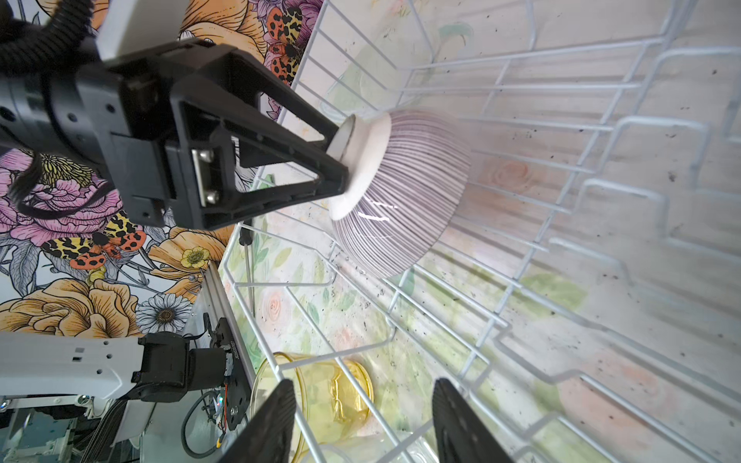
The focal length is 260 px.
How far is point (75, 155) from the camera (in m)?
0.13
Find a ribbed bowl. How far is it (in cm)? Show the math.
Position in the image: (397, 220)
Endpoints: (374, 177), (451, 217)
Span in the image = √((451 - 374)² + (217 - 177)²) = 87 px
True span ≈ 4.5 cm
Depth = focal length · true span / span in the image = 260 · 4.5 / 87 = 13.4 cm
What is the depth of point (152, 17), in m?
0.11
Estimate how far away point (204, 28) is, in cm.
51.0
